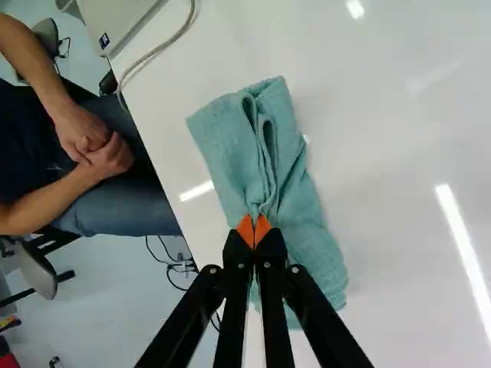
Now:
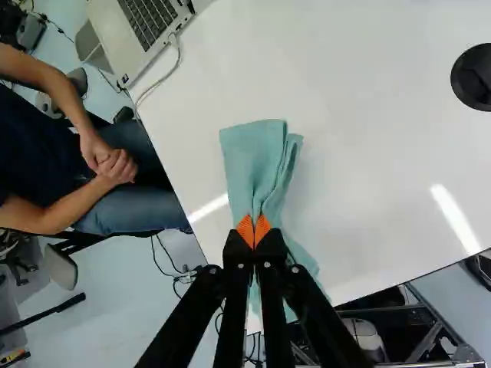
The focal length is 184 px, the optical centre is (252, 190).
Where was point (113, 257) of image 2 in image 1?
[102, 239]
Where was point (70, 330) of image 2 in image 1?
[60, 306]
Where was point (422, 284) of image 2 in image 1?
hidden
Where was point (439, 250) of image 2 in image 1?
out of view
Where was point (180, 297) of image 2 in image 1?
[176, 287]
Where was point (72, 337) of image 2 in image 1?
[62, 312]
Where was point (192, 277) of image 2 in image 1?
[187, 266]
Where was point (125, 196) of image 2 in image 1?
[111, 195]
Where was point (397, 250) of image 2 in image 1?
out of view
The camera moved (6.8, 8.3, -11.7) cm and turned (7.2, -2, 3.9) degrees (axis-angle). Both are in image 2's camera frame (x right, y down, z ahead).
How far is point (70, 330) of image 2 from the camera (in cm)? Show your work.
Match in image 1: (60, 306)
Lens distortion: too large to triangulate
Depth by eye ≈ 182.1 cm
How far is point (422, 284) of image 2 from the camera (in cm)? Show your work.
Match in image 1: hidden, so can't triangulate
Depth by eye ≈ 87.6 cm
